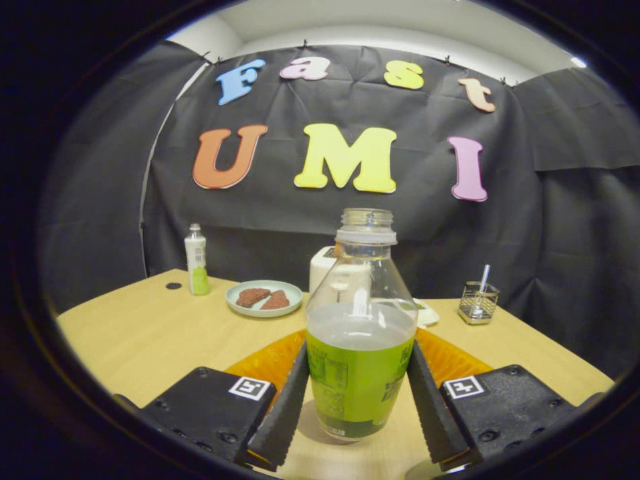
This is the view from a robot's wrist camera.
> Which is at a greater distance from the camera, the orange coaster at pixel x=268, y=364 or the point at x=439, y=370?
orange coaster at pixel x=268, y=364
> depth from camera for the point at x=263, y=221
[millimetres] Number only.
692
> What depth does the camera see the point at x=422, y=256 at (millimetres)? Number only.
643
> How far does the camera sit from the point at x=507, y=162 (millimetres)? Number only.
573
